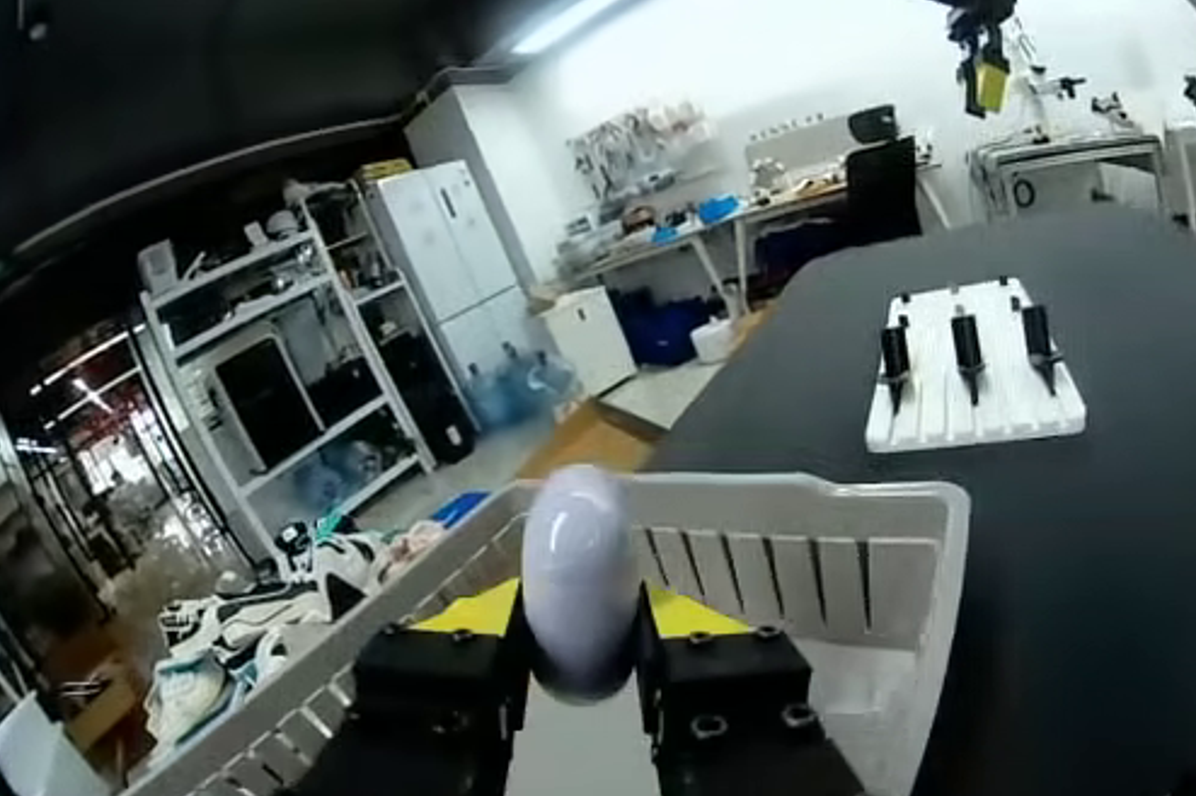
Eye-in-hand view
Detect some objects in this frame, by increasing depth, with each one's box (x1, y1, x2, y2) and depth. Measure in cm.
black screwdriver: [951, 307, 985, 406]; 28.8 cm
black screwdriver: [881, 324, 910, 414]; 34.0 cm
black office chair: [843, 138, 920, 247]; 181.6 cm
white cabinet: [540, 288, 637, 397]; 301.0 cm

